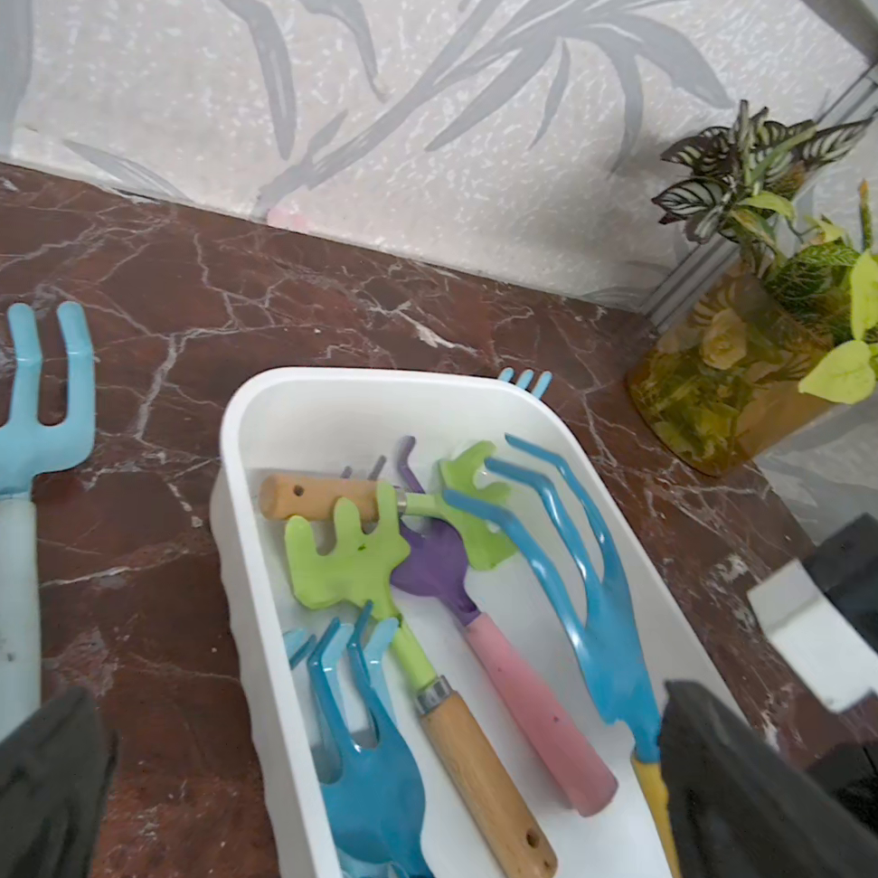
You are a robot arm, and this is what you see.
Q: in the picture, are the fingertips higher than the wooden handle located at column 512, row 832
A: yes
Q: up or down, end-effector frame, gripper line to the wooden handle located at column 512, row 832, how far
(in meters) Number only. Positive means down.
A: 0.208
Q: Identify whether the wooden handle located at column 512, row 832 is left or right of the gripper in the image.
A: right
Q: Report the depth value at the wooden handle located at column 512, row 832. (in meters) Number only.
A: 0.272
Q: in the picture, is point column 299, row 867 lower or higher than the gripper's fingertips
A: lower
